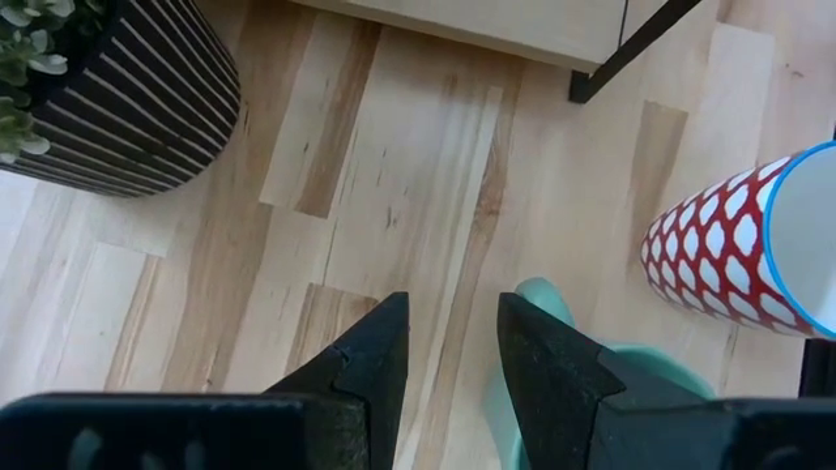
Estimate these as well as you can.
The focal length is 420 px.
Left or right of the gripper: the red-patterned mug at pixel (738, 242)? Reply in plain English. Relative to the end effector, the red-patterned mug at pixel (738, 242) falls on the right.
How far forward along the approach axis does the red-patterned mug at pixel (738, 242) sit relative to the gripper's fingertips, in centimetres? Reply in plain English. Along the tool axis, the red-patterned mug at pixel (738, 242) sits beyond the tool tip by 7.1 cm.
